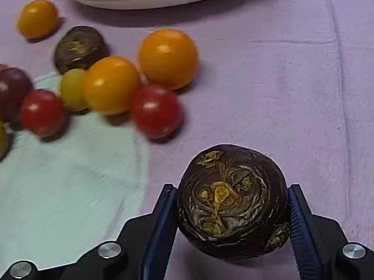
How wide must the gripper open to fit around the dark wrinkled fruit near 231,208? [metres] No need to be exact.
approximately 0.04 metres
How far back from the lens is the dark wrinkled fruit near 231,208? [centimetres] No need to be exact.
approximately 10 centimetres
